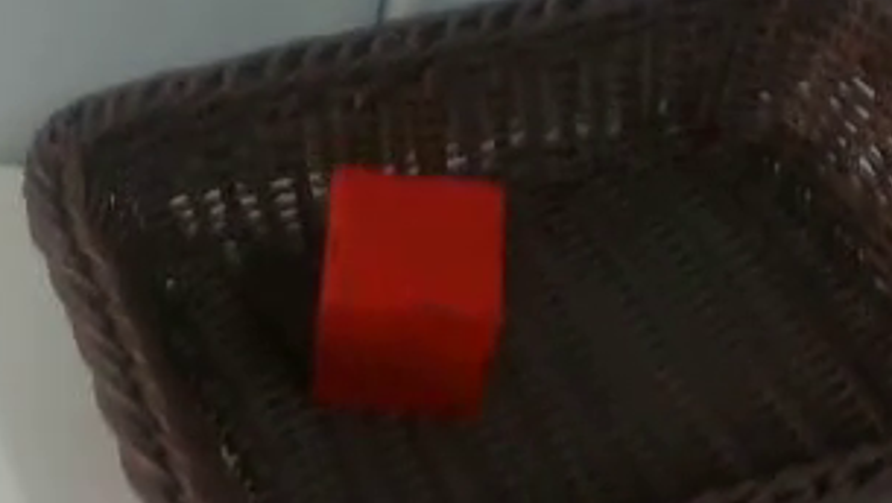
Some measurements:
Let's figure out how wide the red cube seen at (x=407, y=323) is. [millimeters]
48
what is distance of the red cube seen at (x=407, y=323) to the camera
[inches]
19.0
